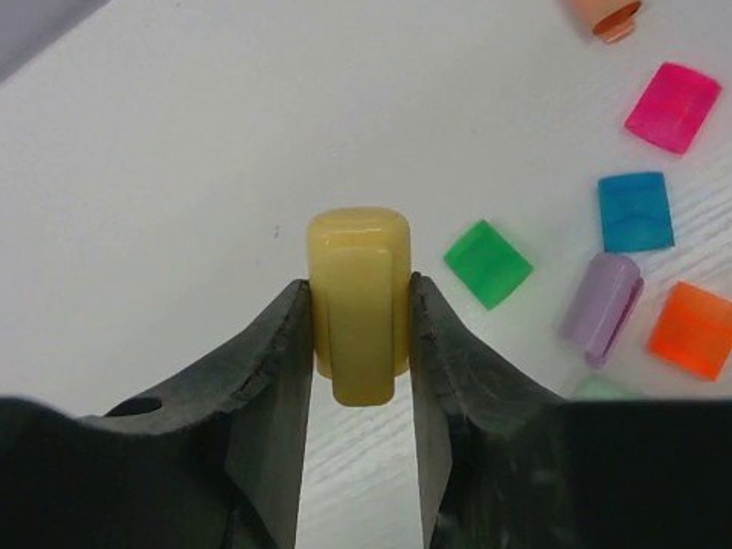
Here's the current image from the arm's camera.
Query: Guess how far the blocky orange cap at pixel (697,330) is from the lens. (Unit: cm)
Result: 22.3 centimeters.
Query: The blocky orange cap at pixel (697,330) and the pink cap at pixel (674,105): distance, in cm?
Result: 8.8 centimeters.
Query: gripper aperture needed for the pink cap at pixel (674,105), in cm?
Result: 2.6 centimeters.
